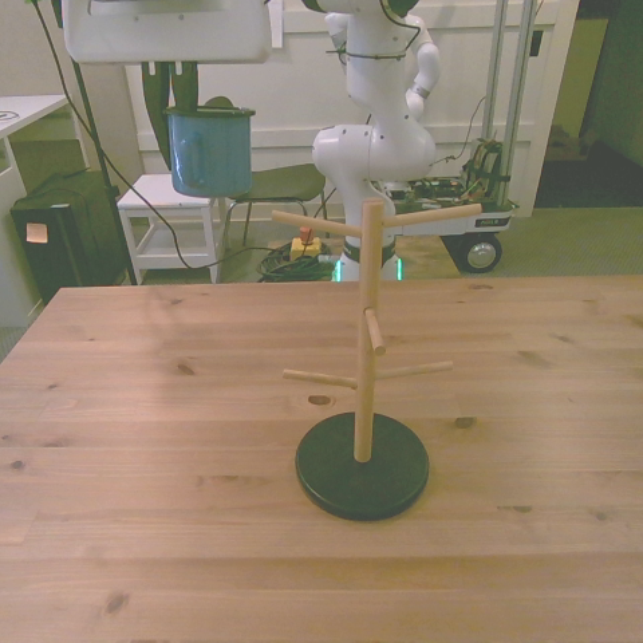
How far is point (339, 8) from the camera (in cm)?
86.0
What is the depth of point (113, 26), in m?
0.485
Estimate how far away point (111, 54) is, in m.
0.494
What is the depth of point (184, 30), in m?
0.472
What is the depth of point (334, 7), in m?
0.861
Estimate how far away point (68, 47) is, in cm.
50.0
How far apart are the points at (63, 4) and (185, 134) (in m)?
0.155
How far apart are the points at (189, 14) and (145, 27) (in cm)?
4.5
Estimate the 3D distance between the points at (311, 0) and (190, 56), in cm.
49.5
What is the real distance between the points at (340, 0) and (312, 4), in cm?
5.7
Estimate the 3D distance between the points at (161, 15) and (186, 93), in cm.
6.7
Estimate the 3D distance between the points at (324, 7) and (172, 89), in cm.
50.9
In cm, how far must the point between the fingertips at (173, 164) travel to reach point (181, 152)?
1.6
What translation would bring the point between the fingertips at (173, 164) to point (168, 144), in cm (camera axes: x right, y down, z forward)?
-0.2, -1.6, -1.3
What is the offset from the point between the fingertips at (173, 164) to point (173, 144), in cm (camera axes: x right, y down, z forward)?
0.4, -1.5, -1.8
